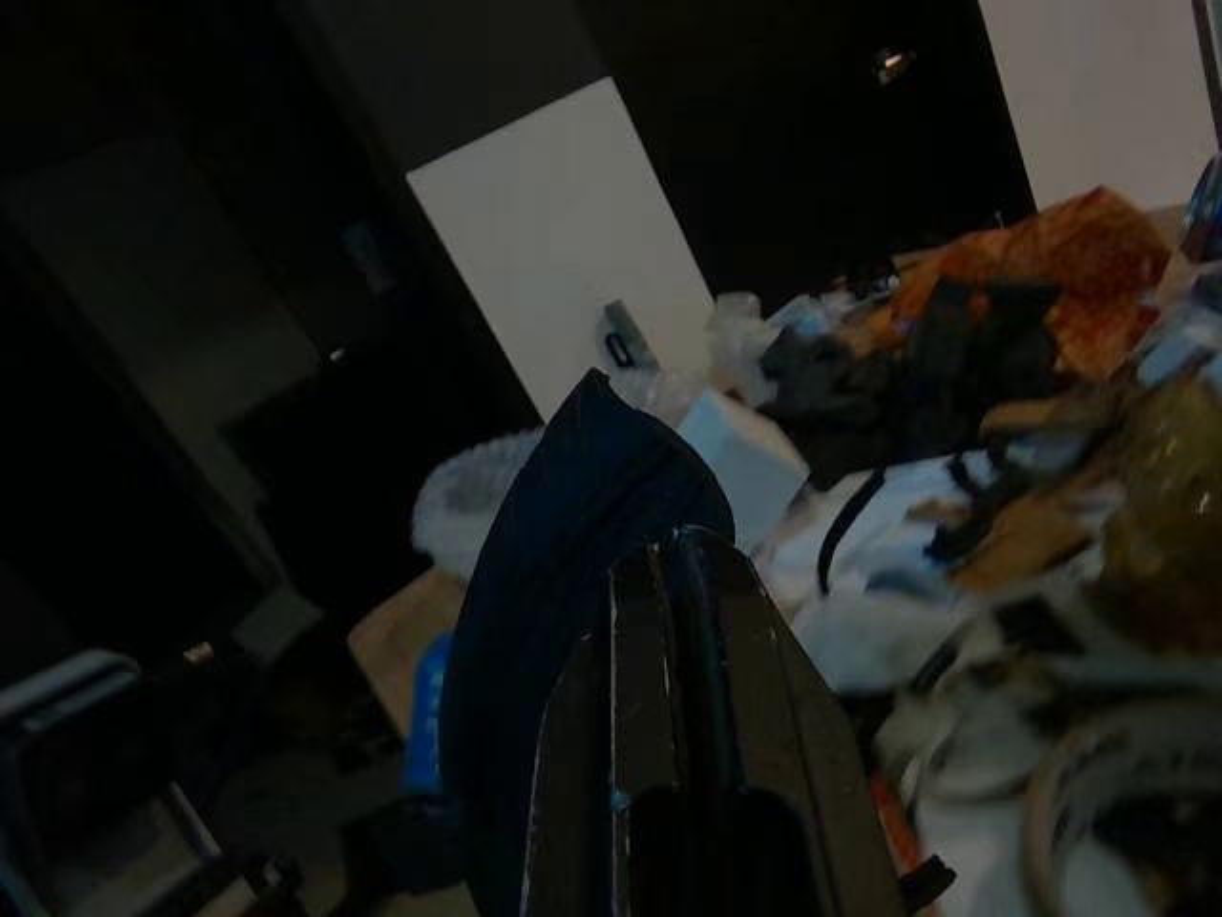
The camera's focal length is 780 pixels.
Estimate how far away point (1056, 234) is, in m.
0.554
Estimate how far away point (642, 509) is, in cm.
11.9
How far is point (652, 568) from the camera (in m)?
0.095
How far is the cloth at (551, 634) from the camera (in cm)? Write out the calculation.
Real size ≈ 7.1 cm
Opposite edges: (455, 803), (669, 429)
Size in the image = sqrt((669 - 455)^2 + (803 - 429)^2) = 431 px
Depth = focal length * real size / size in the image = 780 * 7.1 / 431 = 12.8 cm
